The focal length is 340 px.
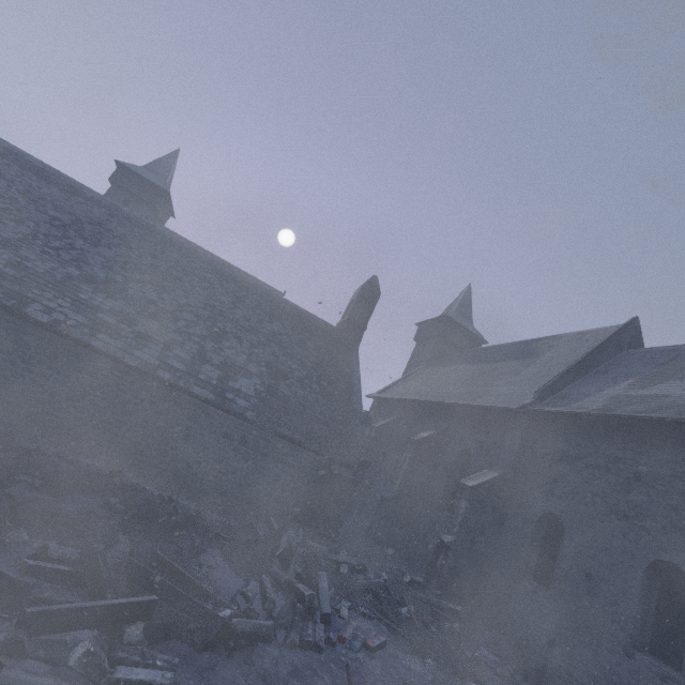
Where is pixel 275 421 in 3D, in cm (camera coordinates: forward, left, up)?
(1159, 226, -266)

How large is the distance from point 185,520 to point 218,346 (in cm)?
723

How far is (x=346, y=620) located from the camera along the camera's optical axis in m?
7.60

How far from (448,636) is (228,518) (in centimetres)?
633

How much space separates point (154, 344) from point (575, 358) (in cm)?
1641

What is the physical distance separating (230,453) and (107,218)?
12.6 metres

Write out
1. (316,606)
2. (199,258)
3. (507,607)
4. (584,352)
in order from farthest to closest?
(199,258) → (584,352) → (507,607) → (316,606)

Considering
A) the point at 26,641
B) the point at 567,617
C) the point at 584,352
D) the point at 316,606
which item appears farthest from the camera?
the point at 584,352

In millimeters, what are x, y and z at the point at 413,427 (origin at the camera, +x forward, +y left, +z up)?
(18453, -3835, -4584)

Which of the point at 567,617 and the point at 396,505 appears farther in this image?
the point at 396,505

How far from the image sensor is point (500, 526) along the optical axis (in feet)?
37.4

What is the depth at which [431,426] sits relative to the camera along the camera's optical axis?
1706cm

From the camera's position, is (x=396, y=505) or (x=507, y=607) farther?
(x=396, y=505)

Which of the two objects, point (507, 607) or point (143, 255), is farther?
point (143, 255)

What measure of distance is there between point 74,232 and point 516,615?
20.1m

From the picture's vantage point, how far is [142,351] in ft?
36.2

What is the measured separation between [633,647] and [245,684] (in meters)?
8.37

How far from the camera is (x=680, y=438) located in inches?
332

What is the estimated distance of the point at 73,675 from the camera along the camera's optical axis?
3.67 metres

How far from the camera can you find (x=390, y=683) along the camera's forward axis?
607 cm

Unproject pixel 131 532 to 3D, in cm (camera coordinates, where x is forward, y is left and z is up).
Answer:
(636, 392, -353)

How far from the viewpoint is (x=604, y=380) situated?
12414mm

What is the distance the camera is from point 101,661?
12.2ft
